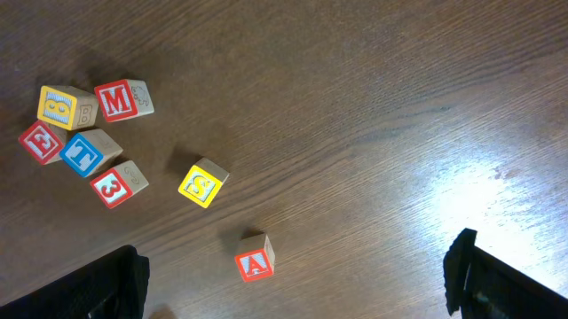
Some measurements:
How much is the width of the wooden-sided block at <91, 149>? Roughly is fine.
Answer:
4 cm or so.
Distance of the wooden-sided block at <91, 149> from the lens? Roughly is fine.
Answer:
25 cm, roughly.
